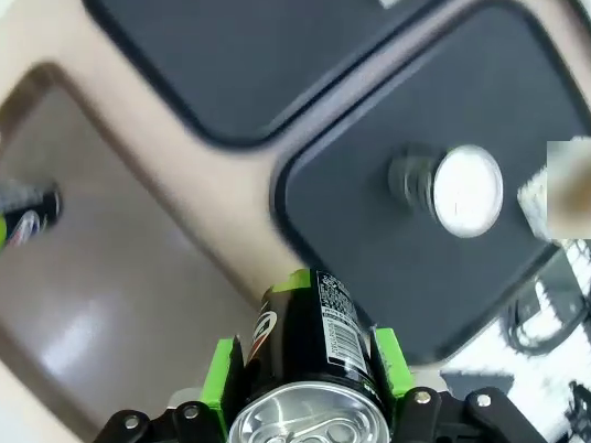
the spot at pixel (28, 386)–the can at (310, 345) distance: 41.4 centimetres
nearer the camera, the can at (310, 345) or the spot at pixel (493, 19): the can at (310, 345)
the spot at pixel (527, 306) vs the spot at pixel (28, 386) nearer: the spot at pixel (28, 386)
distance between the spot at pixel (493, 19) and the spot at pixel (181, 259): 38.3 centimetres
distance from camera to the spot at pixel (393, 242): 36.5 centimetres
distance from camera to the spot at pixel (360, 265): 36.7 centimetres
